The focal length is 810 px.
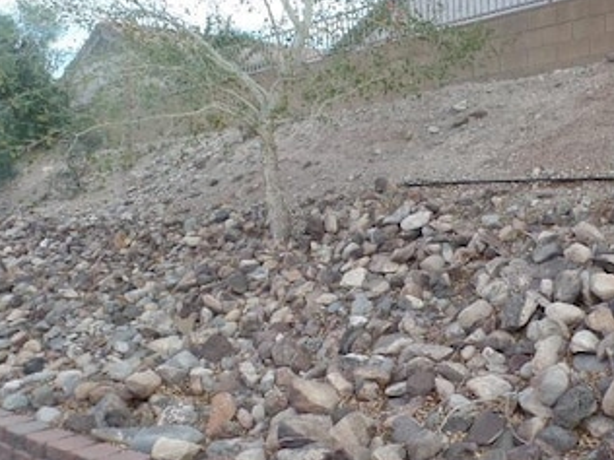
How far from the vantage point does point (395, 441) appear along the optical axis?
9.25 feet

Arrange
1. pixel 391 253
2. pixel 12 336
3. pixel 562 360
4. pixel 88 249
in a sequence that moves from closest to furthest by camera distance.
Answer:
pixel 562 360 → pixel 391 253 → pixel 12 336 → pixel 88 249

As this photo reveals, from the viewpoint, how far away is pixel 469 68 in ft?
24.2

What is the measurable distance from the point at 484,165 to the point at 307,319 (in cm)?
198

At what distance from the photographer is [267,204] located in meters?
6.29

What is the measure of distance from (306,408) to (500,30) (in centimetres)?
524

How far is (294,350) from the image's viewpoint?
382 centimetres

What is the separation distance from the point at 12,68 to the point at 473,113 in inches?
151

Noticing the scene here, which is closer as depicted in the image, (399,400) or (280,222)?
(399,400)

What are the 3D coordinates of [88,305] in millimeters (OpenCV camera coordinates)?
(-1475, 529, 5793)

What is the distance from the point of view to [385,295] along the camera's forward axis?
4072 mm

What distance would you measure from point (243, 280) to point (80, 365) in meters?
1.04

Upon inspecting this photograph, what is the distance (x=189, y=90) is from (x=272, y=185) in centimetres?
86

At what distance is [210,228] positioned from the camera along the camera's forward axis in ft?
21.4

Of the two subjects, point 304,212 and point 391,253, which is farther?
point 304,212

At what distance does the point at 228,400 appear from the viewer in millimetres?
3529

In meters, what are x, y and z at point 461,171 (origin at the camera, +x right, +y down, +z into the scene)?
(1.07, -0.40, 5.57)

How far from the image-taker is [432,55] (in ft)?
22.5

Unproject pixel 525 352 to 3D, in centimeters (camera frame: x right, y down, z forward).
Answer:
(84, 47, 304)

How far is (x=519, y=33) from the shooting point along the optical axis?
287 inches

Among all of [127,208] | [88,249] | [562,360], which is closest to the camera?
[562,360]

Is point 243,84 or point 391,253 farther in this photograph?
point 243,84

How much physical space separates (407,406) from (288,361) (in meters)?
0.86
